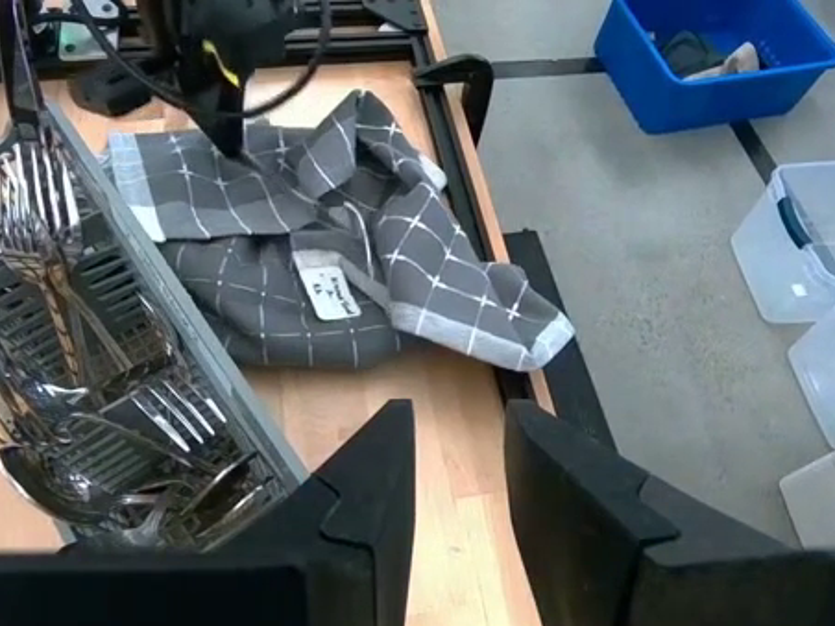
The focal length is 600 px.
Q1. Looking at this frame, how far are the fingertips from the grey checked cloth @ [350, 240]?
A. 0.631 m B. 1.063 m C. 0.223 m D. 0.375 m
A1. D.

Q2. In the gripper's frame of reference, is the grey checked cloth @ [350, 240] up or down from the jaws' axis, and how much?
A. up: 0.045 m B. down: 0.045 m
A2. B.

